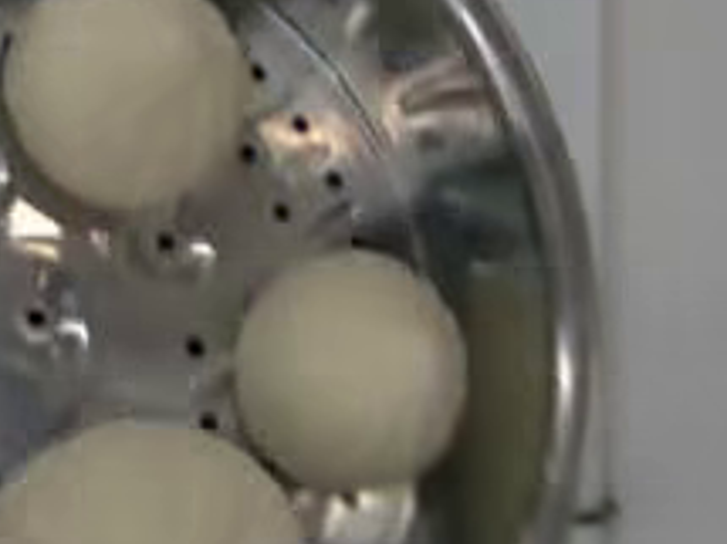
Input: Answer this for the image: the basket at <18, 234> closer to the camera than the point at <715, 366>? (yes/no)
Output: Yes.
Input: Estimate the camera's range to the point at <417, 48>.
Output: 37.1 cm.
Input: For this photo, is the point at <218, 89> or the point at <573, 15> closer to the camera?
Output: The point at <218, 89>.
